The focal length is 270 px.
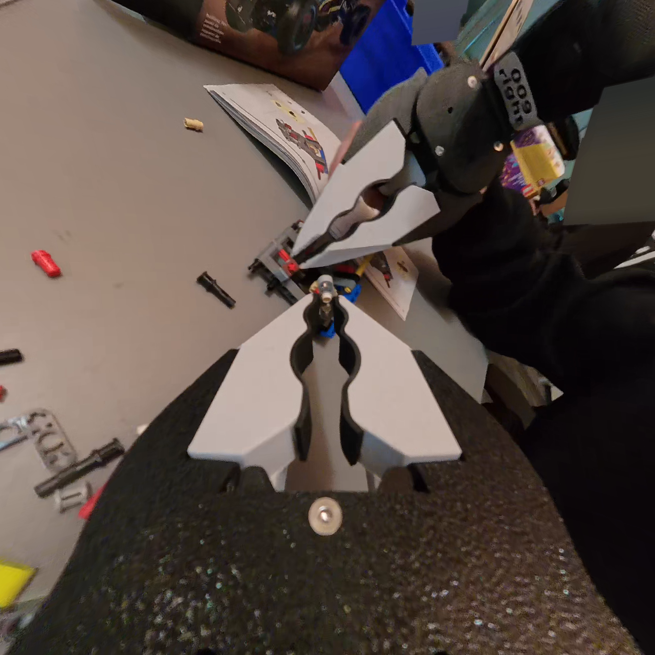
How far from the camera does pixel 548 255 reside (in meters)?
0.322

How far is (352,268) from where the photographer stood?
0.218 meters

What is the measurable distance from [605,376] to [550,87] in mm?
301

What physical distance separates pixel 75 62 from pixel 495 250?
0.357 metres

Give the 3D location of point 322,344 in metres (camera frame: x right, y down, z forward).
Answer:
(-0.003, 0.012, 0.203)

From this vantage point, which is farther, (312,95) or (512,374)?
(512,374)

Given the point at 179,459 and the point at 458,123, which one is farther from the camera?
the point at 458,123

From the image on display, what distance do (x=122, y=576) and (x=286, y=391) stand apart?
4.7 centimetres

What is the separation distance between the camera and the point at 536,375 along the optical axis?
1737 millimetres

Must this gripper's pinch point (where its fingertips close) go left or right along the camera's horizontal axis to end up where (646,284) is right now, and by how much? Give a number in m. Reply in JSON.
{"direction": "right", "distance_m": 0.347}

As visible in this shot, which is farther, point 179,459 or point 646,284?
point 646,284

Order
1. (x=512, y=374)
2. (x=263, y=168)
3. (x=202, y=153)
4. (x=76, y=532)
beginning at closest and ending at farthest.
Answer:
(x=76, y=532)
(x=202, y=153)
(x=263, y=168)
(x=512, y=374)

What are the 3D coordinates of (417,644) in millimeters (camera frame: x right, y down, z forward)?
(12, 43, 37)

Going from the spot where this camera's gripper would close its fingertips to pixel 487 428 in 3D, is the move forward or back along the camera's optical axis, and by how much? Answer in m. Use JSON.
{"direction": "back", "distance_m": 0.083}

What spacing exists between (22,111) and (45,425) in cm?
14.7

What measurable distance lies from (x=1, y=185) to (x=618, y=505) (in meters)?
0.404

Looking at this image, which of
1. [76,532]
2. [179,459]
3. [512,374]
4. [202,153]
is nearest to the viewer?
[179,459]

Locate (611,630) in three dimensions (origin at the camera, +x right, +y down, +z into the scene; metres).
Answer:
(0.042, 0.045, 0.041)

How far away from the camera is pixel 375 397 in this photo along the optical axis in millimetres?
79

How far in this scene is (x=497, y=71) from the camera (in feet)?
0.515

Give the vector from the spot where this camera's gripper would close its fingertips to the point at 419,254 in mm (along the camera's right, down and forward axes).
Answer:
(127, -87, 229)

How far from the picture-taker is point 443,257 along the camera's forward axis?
0.331 m

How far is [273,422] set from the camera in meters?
0.071

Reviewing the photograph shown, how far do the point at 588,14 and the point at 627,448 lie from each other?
11.23 inches

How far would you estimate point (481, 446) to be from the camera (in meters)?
0.066

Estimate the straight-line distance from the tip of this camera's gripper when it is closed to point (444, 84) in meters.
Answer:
0.147

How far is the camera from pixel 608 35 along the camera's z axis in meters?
0.098
